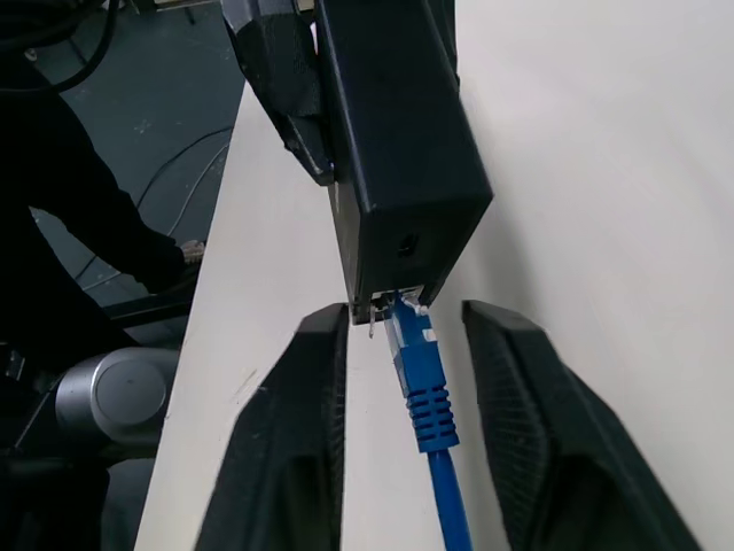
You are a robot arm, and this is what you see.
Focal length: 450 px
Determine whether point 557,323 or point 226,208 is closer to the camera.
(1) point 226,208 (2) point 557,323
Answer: 2
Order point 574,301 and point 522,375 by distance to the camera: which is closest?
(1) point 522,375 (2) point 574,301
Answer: 1
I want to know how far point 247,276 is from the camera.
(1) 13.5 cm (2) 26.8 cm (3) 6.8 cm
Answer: 2
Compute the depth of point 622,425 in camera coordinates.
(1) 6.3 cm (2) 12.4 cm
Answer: 1
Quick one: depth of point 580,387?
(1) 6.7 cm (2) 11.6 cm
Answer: 1
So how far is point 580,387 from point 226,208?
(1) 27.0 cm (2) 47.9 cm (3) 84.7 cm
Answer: 1
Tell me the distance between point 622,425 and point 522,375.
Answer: 1.5 cm
